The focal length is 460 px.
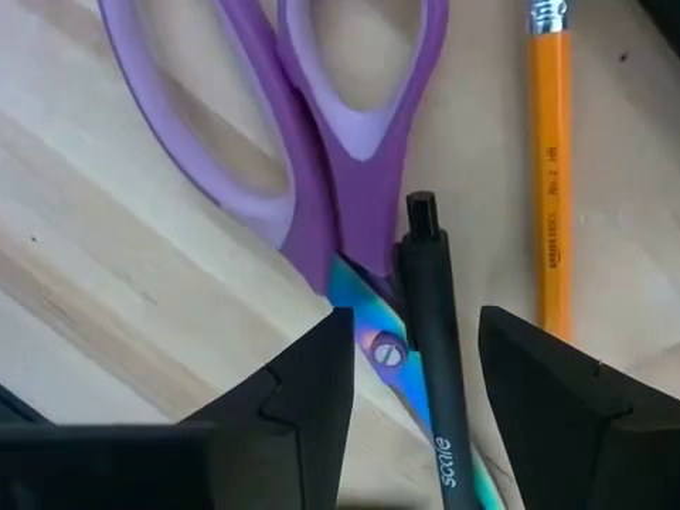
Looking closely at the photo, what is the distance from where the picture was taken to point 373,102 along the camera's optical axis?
10.1 centimetres

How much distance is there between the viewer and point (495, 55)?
3.46 inches

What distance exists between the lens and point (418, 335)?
112mm

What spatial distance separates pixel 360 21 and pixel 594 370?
80 mm

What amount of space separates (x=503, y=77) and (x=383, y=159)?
29 millimetres

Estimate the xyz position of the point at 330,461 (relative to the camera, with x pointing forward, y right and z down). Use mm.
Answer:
(81, -1, 36)

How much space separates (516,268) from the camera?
105 millimetres

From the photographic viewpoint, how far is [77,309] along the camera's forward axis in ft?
0.582

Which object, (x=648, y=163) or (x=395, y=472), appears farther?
(x=395, y=472)

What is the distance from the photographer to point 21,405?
228 millimetres

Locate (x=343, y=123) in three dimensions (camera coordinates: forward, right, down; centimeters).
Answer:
(9.8, 0.1, -2.8)

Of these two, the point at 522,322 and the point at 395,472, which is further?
the point at 395,472

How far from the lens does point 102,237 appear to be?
155 millimetres

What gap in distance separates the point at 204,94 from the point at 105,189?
5.0cm

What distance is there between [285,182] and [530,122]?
0.060 m

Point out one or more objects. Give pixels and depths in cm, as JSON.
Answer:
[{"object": "black pen", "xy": [429, 353], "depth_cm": 11.2}, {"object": "orange pencil", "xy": [548, 169], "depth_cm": 8.9}]

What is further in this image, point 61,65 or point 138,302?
point 138,302

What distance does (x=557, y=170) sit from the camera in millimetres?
88
